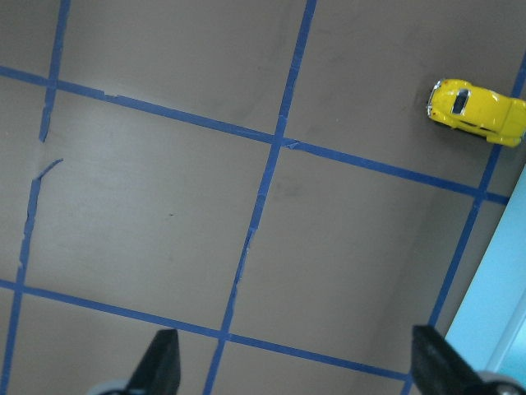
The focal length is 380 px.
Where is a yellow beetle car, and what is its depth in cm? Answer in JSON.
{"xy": [459, 104], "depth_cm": 37.7}
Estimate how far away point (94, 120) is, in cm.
40.9
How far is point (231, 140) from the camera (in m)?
0.415
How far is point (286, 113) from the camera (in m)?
0.410
